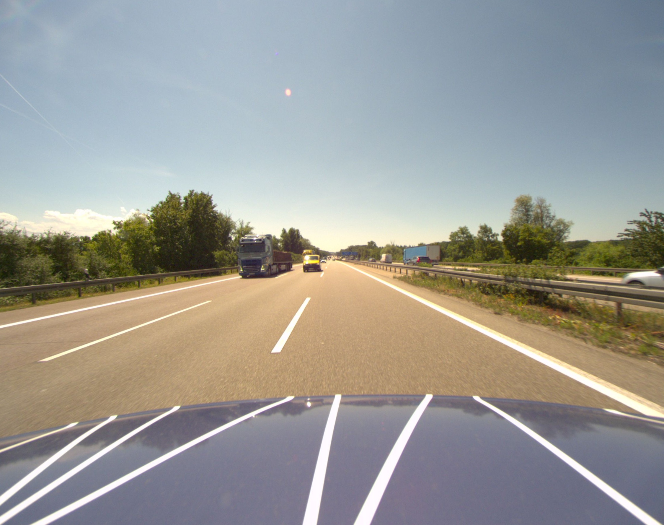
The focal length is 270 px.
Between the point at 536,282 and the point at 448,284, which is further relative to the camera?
the point at 448,284

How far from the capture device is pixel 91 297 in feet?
47.0

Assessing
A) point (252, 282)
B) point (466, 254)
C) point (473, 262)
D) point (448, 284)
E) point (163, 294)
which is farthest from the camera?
point (466, 254)

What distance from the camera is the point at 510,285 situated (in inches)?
313

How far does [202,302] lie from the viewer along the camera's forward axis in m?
11.1

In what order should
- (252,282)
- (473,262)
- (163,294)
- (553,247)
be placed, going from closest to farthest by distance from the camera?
(163,294) → (252,282) → (553,247) → (473,262)

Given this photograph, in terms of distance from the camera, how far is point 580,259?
32.6 metres

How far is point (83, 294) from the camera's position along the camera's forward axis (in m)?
15.2

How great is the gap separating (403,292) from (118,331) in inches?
395

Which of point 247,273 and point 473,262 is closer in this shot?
point 247,273

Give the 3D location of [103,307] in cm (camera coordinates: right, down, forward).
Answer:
(-886, 175, 1065)

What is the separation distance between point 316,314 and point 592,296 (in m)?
6.30

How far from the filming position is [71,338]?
6305 mm

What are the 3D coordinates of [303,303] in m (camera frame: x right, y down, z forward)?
(-1.02, 1.48, 9.80)

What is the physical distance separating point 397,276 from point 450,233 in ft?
176

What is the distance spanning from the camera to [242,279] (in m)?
22.5

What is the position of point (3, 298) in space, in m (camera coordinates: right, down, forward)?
(-11.96, 1.31, 10.10)

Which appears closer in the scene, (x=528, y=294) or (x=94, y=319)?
(x=528, y=294)

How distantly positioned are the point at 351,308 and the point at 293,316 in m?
1.94

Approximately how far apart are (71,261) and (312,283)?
14.4 meters

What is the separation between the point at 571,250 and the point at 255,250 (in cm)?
3836

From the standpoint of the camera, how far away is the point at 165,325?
7.28m

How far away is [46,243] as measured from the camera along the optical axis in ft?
51.9
